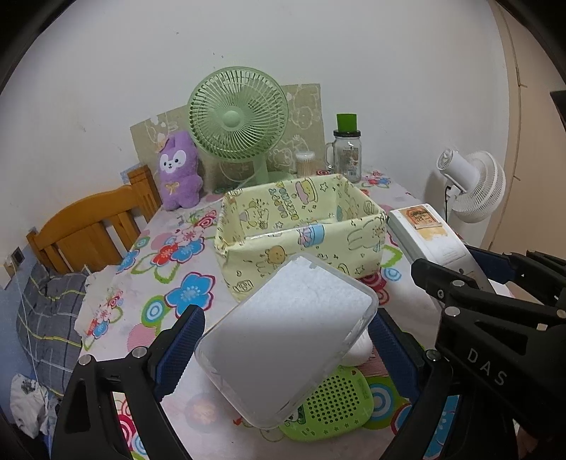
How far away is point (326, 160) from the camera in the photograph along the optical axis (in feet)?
2.13

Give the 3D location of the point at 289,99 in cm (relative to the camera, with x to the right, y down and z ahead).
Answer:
(1.4, -42.9, 52.4)

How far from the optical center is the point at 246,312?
104mm

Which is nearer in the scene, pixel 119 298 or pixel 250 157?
pixel 119 298

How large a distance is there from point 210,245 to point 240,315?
0.32m

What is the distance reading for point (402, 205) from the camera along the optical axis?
17.01 inches

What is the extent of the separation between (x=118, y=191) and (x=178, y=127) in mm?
294

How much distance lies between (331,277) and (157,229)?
20.53 inches

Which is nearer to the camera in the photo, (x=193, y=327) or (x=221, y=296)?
(x=193, y=327)

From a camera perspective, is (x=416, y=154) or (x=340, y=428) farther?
(x=416, y=154)

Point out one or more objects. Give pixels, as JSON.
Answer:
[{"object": "clear plastic box", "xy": [287, 336]}]

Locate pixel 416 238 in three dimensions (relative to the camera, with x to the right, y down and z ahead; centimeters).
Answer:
(9.2, -0.6, 13.2)

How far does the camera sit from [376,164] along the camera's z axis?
67.3 cm

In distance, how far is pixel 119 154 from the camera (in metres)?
0.52

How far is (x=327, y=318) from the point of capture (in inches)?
3.76

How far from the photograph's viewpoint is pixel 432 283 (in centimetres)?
10.2

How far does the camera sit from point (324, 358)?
8.3cm

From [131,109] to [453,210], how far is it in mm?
1142
